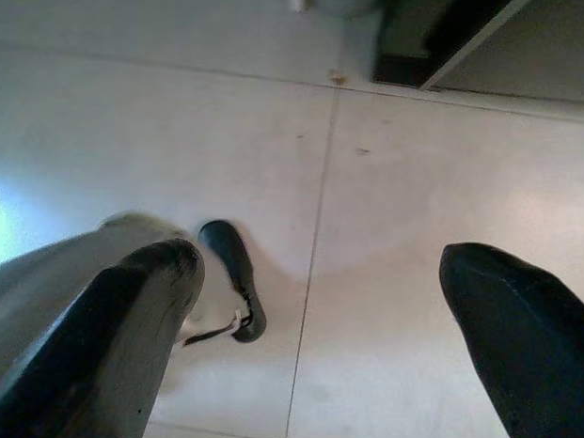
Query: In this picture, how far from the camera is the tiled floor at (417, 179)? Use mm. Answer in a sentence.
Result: Measured from the camera, the tiled floor at (417, 179) is 610 mm away.
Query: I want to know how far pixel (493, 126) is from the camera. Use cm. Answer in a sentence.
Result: The depth of pixel (493, 126) is 59.9 cm.
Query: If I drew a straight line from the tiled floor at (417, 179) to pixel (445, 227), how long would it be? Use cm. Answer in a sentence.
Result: Measured point to point, the tiled floor at (417, 179) and pixel (445, 227) are 9.2 cm apart.
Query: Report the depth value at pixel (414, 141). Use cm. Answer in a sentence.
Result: Seen from the camera, pixel (414, 141) lies at a depth of 60.3 cm.
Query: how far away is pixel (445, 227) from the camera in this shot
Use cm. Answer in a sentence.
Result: The range from the camera to pixel (445, 227) is 61.8 cm.
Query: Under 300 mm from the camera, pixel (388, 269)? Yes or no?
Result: No
